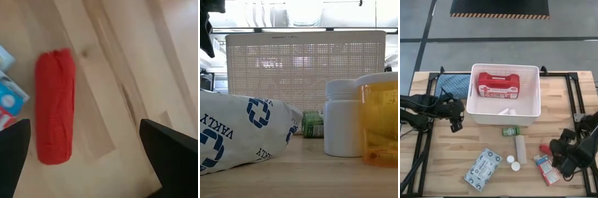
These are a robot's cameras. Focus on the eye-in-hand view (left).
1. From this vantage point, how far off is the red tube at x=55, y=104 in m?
0.181 meters
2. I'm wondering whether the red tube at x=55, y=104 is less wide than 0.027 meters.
No
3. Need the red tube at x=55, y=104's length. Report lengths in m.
0.121 meters
